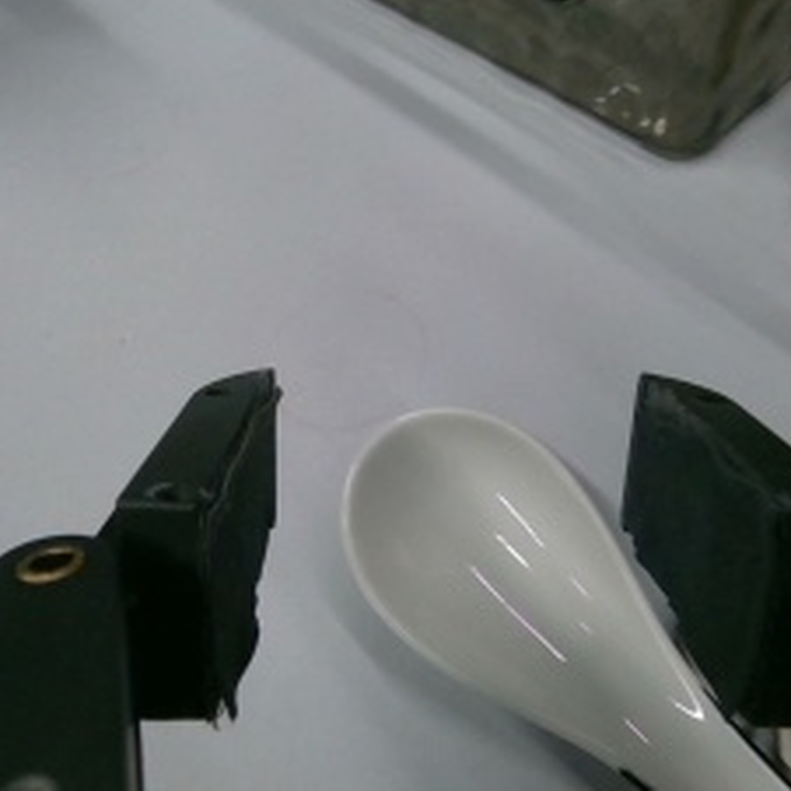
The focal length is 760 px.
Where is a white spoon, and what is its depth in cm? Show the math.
Pixel: (488, 561)
Edges: (474, 685), (633, 576)
Apparent size = sqrt((633 - 474)^2 + (685 - 576)^2) = 193 px
Physical size: about 3.3 cm
Distance from the camera = focal length * physical size / apparent size = 760 * 3.3 / 193 = 13.0 cm
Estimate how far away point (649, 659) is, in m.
0.126
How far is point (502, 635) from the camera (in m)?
0.135
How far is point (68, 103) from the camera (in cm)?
26.0
